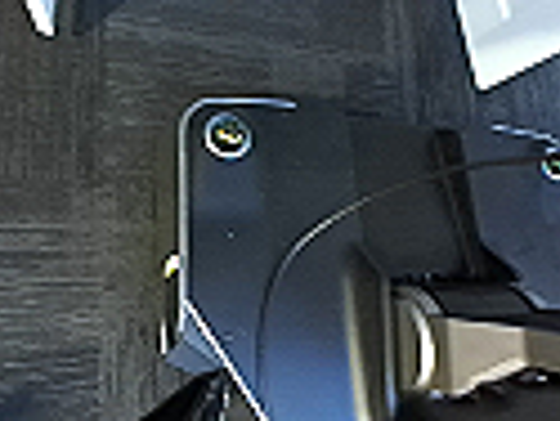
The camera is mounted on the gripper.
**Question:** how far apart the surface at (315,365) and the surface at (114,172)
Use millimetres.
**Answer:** 472 mm

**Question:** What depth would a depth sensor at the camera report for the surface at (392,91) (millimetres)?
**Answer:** 915 mm

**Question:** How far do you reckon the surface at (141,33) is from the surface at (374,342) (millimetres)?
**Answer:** 659 mm

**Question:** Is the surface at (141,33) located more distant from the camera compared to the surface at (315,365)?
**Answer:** yep

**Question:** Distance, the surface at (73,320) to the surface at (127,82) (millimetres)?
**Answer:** 416 mm

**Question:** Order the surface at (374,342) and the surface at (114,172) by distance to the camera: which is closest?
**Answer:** the surface at (374,342)

